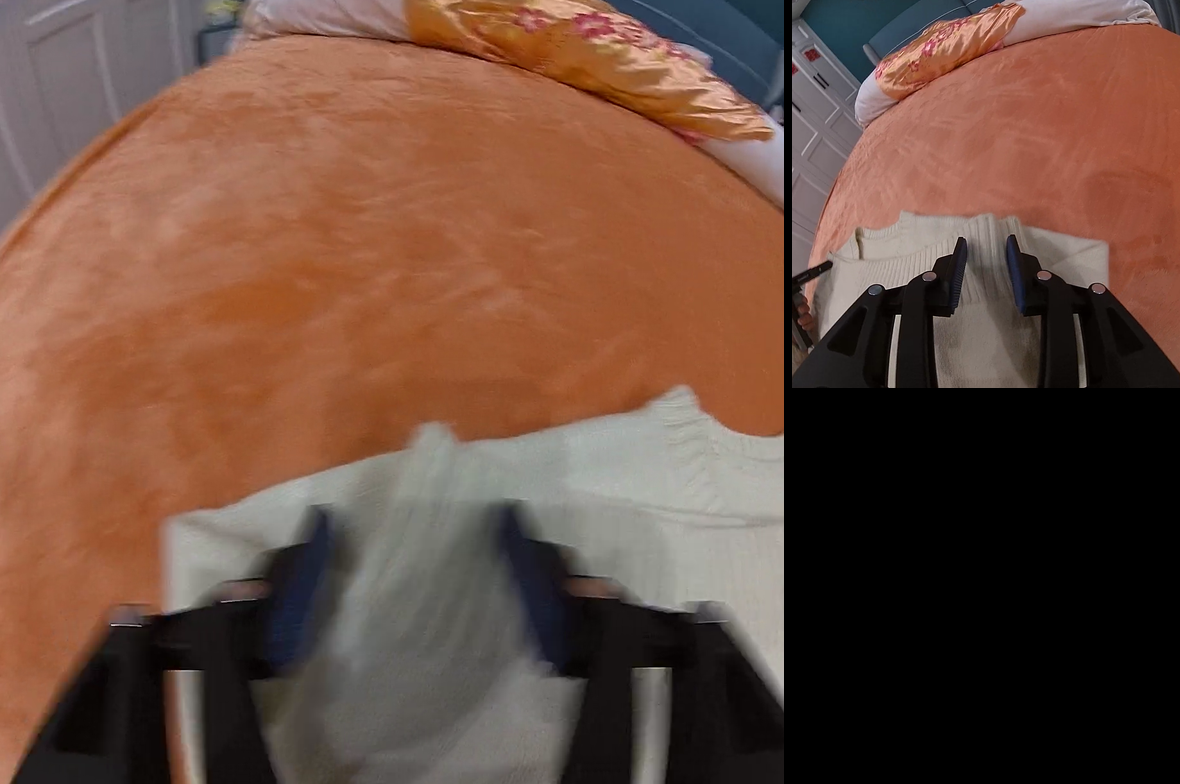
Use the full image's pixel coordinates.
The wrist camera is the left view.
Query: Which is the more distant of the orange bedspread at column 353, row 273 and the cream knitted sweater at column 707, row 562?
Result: the orange bedspread
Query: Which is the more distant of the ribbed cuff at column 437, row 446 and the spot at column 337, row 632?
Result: the ribbed cuff at column 437, row 446
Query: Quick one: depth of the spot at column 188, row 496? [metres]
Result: Looks like 0.129 m.
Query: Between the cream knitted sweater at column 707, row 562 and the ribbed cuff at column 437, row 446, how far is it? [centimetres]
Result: Around 13.0 cm.
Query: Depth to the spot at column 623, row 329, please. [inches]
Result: It's about 7.6 in away.
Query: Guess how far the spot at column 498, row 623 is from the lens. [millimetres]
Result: 111 mm, roughly.
